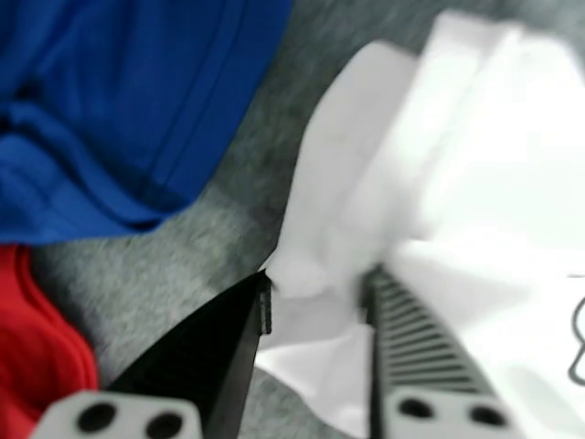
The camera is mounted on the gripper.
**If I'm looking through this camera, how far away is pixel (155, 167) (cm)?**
12.3 cm

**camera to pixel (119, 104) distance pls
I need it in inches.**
4.6 in

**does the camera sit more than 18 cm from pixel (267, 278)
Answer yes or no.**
no

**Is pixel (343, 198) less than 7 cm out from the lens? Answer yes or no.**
no

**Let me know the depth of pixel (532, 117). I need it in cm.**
10.9 cm

